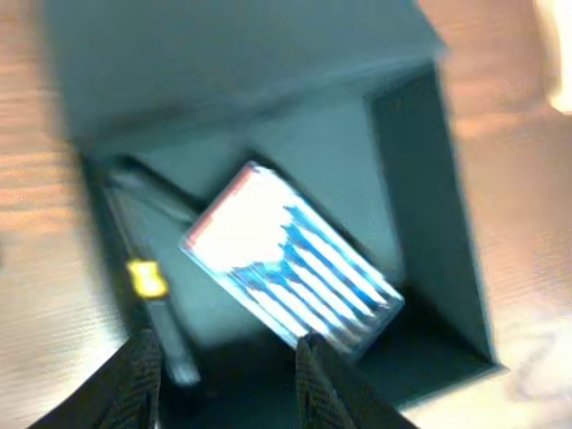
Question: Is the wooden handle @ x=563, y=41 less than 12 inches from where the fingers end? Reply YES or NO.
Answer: NO.

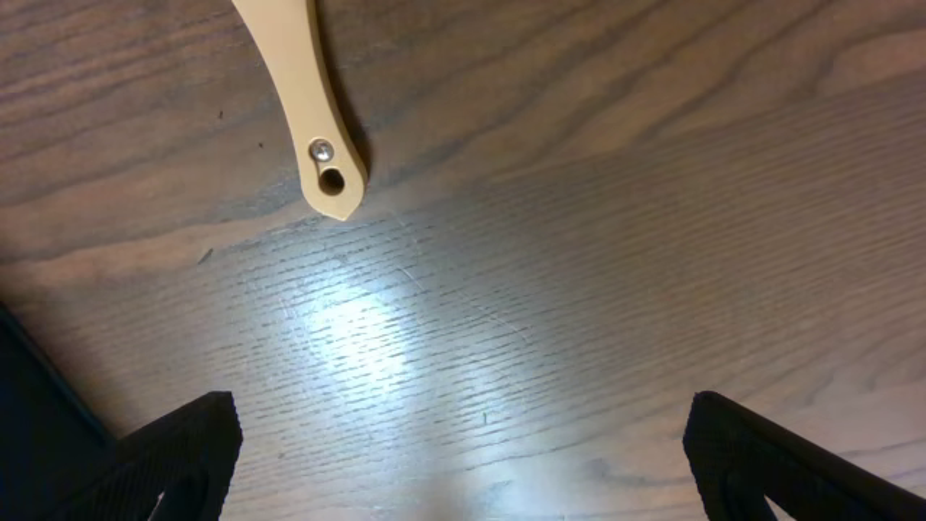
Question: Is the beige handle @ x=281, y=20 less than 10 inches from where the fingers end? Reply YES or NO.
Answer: YES.

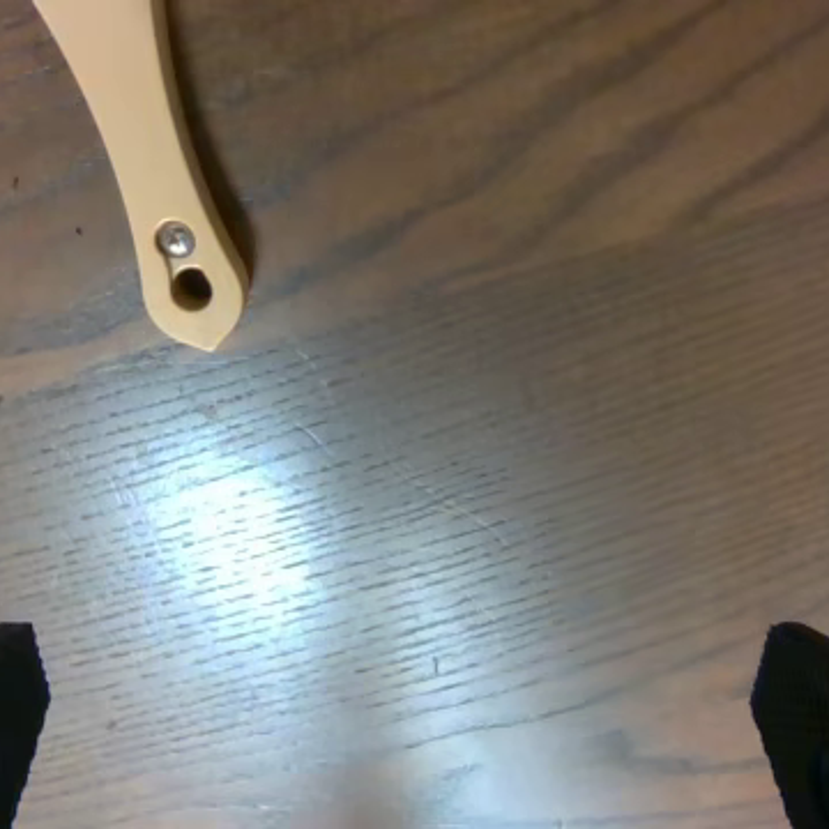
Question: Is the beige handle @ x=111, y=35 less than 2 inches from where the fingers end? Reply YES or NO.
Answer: NO.

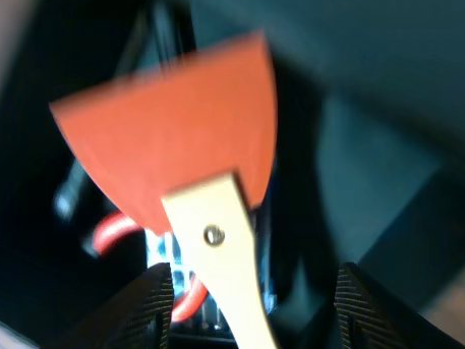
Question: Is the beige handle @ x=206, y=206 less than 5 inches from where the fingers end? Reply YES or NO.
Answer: YES.

